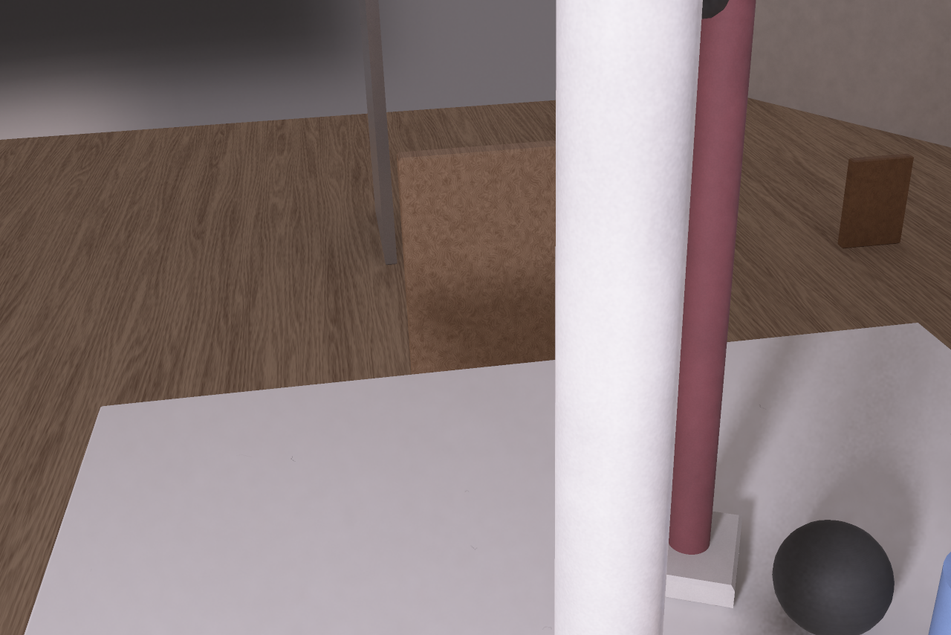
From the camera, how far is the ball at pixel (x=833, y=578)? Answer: about 19.0 in
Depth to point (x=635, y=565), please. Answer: about 8.4 in
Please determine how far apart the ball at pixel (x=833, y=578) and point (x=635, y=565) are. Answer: about 12.2 in
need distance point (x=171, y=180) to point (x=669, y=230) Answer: about 155.2 in
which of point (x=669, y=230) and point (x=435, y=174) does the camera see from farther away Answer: point (x=435, y=174)
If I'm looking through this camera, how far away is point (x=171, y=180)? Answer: about 153.9 in
